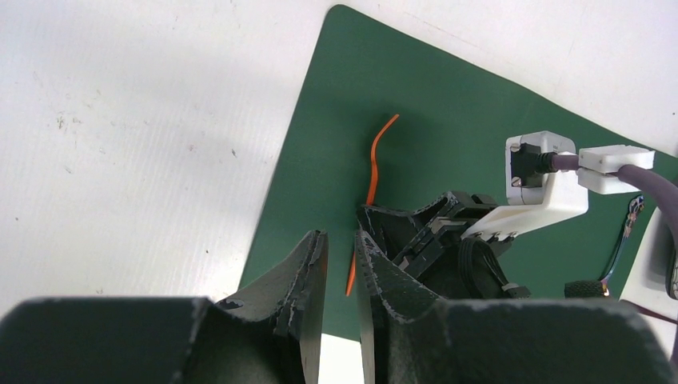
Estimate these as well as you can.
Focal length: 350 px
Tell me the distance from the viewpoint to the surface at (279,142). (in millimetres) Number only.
314
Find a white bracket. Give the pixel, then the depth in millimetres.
(564,198), 182 mm
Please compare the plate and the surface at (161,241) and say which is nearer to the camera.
Not in frame
